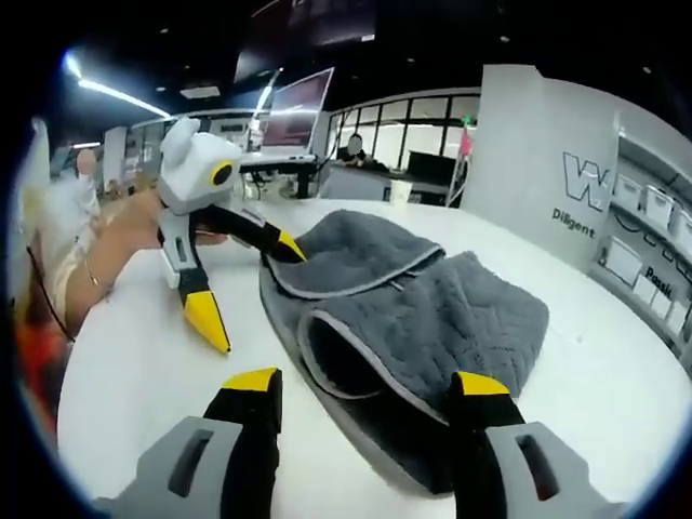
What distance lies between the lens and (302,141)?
48.9 cm

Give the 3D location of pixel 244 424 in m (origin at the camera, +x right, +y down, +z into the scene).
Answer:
(-0.039, 0.053, 0.059)

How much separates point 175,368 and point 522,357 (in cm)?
28.3

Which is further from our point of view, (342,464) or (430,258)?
(430,258)

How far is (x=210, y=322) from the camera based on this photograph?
0.14 m

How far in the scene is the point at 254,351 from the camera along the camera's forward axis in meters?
0.16

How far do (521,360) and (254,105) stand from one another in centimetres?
630.0

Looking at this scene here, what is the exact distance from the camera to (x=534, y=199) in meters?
1.84

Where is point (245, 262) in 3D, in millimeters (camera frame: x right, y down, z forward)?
(-150, -11, 281)

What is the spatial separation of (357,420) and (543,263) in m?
0.69

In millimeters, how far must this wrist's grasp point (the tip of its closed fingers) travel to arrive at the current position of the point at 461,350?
69

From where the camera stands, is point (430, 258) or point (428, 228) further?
point (428, 228)

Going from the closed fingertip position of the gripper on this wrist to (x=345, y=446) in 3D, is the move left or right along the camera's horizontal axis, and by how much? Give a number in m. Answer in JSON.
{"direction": "left", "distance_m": 0.019}

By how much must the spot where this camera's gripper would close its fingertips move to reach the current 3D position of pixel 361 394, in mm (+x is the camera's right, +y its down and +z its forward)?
(-9, 28, 10)

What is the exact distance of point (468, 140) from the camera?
2136 mm

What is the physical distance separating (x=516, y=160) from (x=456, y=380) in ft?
9.10

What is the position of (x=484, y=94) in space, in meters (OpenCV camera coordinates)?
(1.536, -2.133, 1.849)

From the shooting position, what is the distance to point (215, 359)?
143 mm

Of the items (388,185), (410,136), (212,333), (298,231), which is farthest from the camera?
(410,136)

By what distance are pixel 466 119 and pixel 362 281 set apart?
3838 mm

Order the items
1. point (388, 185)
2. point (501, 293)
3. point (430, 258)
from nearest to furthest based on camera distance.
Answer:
point (501, 293) < point (430, 258) < point (388, 185)

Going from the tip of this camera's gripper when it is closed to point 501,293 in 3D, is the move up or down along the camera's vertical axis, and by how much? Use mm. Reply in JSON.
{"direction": "up", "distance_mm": 31}

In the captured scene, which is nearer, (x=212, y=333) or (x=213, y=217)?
(x=212, y=333)

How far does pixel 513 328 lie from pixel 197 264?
11.15 inches

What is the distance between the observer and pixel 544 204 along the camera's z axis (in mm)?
1765

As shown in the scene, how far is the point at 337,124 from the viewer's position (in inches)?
216.69

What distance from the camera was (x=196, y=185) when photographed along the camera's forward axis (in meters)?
0.15
